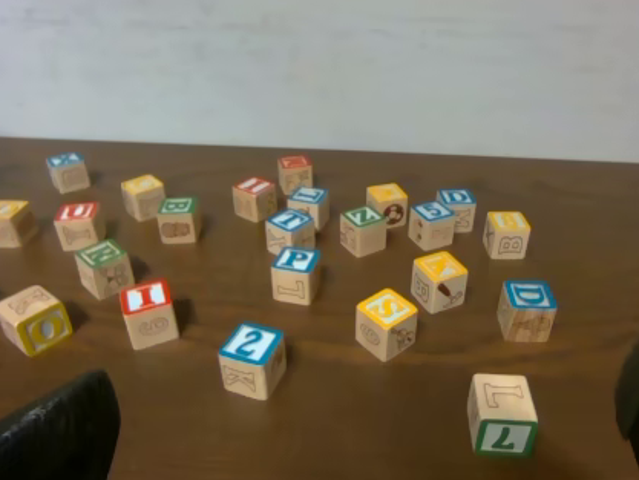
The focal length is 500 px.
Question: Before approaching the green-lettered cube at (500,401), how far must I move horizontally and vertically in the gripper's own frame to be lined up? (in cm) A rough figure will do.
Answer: right 7 cm / down 12 cm

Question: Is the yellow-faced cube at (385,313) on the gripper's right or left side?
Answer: right

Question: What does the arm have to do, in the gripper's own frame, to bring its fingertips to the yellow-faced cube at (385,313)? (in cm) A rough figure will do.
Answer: right 1 cm / down 11 cm / forward 19 cm

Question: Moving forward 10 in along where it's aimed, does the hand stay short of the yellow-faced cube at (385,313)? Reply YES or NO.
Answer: NO

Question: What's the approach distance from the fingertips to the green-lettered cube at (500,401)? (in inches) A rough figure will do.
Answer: 5 in

